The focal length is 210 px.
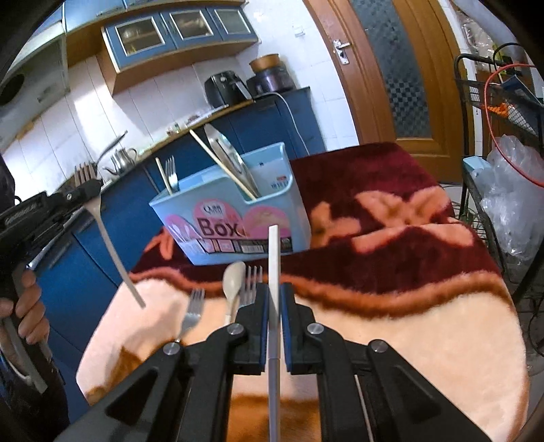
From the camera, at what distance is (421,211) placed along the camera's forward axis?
0.695 ft

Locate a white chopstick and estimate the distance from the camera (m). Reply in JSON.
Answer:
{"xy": [273, 251], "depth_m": 0.136}

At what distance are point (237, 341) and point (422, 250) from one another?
187mm

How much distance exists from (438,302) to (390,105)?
1.324 metres

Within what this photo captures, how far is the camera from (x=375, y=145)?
15.98 inches

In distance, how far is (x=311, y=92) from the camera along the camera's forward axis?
1252 mm

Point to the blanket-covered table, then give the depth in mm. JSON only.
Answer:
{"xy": [408, 322], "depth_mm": 124}

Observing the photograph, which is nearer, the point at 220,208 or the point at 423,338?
the point at 423,338

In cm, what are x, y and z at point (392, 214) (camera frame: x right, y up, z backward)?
(15.1, 2.7, -23.1)

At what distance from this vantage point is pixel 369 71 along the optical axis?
2.788ft

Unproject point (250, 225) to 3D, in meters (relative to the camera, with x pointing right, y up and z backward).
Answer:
(-0.024, 0.011, -0.226)

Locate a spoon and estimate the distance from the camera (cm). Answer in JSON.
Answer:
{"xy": [234, 282], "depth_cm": 22.9}

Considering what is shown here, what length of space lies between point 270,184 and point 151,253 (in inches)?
12.46

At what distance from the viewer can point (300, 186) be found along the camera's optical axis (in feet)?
1.208

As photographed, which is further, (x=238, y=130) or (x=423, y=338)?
(x=238, y=130)

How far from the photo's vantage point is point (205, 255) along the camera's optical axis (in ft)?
0.919

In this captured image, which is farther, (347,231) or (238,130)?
(238,130)

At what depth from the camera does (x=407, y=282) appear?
15.0 cm

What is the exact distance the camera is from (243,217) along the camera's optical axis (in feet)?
0.721

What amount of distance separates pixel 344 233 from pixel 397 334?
151 millimetres
